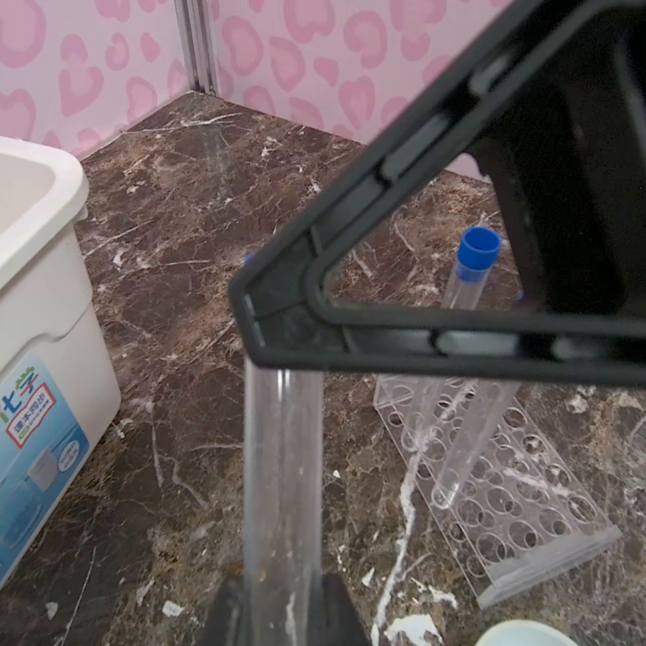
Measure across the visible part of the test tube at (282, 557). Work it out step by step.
True size ≈ 1.4 cm
Edges: (243, 557), (320, 557)
Size in pixels = 320 - 243 = 77 px
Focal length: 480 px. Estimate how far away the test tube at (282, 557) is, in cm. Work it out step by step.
Depth = focal length * true size / size in pixels = 480 * 1.4 / 77 = 8.7 cm
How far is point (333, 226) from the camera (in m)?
0.075
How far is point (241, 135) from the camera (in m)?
0.587
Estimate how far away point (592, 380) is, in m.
0.067
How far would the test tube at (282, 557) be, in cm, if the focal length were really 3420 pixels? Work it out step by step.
Depth = focal length * true size / size in pixels = 3420 * 1.4 / 77 = 62.2 cm
